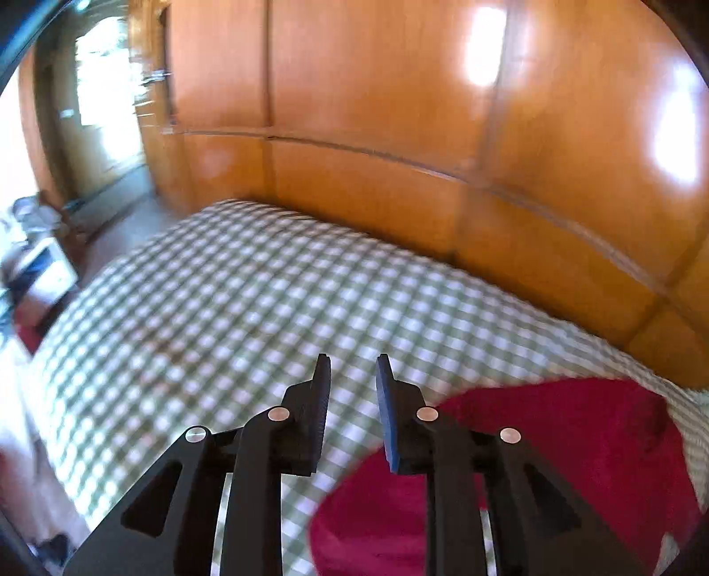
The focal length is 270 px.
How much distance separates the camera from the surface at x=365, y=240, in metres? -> 0.367
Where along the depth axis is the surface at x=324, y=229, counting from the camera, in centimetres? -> 37.8
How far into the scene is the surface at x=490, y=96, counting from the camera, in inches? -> 9.4
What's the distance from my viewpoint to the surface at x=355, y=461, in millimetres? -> 190
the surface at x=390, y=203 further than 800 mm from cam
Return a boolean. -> False
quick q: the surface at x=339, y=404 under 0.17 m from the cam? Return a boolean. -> False
